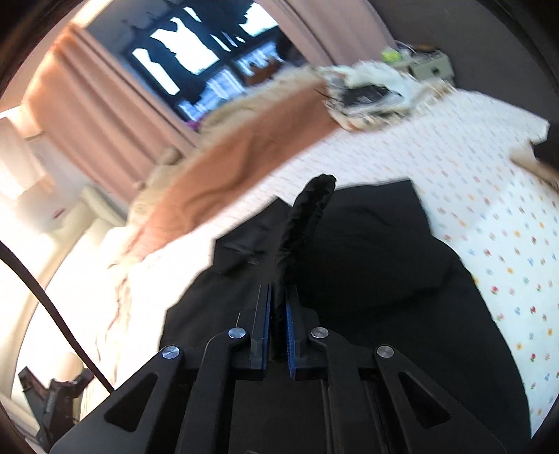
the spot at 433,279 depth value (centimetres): 20.3
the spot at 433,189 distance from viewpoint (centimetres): 32.6
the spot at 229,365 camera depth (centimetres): 6.2
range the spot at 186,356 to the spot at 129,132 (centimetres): 157.2
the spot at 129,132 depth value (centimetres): 111.2
